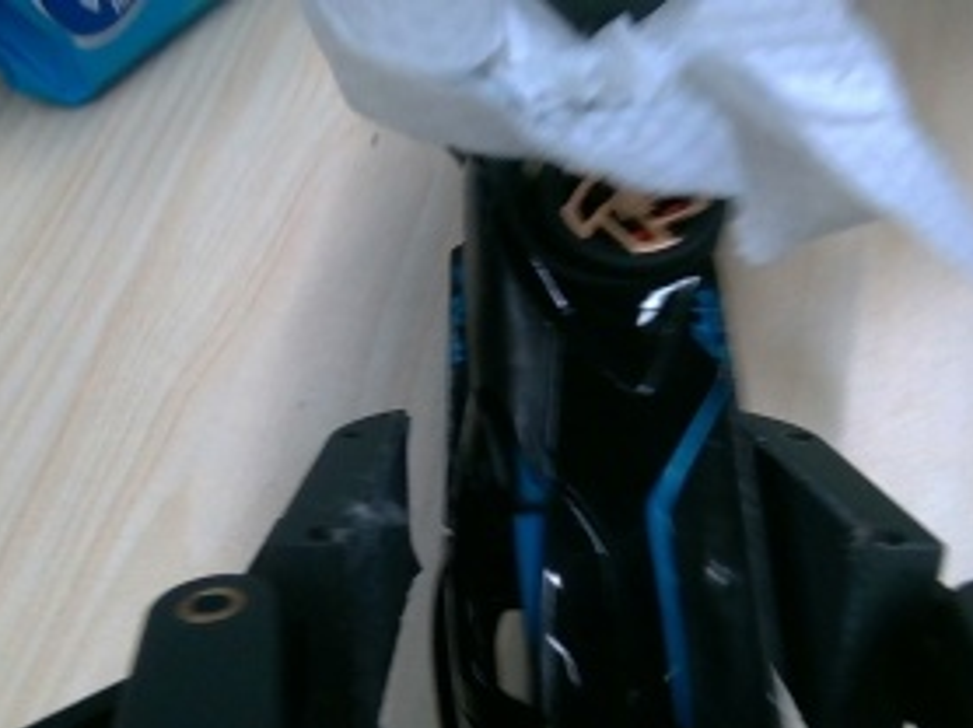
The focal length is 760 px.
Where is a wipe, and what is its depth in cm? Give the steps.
Location: (729, 96)
Endpoints: (348, 96), (927, 141)
Apparent size = sqrt((927 - 348)^2 + (141 - 96)^2) = 581 px
True size ≈ 7.2 cm
Distance = focal length * true size / apparent size = 760 * 7.2 / 581 = 9.4 cm
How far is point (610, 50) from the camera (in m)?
0.088
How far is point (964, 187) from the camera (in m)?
0.153
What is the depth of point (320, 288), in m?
0.162
